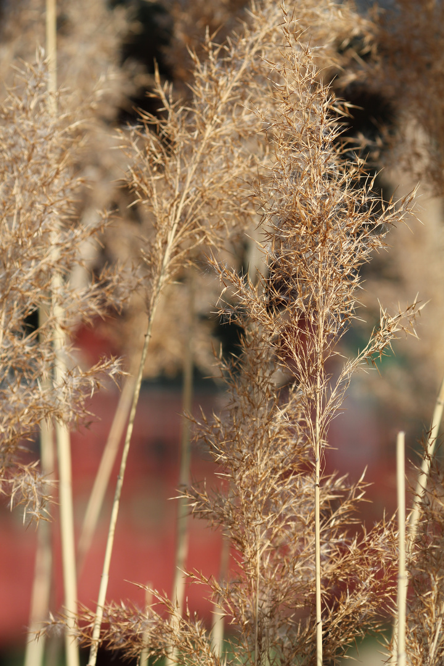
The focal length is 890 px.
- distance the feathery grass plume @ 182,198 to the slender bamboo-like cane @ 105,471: 51 cm
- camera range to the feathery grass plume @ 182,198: 78 cm
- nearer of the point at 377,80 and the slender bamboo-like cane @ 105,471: The point at 377,80
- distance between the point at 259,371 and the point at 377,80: 37 cm
